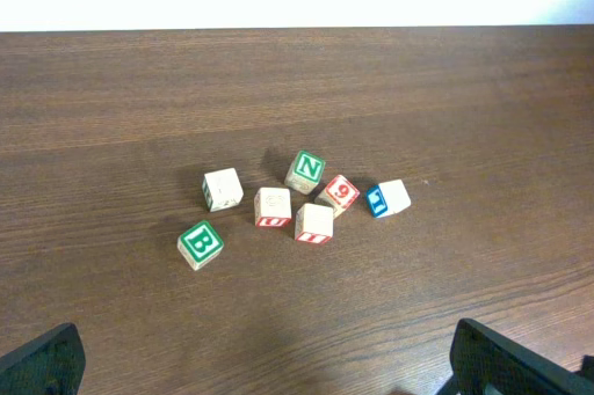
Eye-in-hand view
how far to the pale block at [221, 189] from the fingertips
272 mm

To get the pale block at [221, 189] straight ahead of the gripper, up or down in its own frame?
down

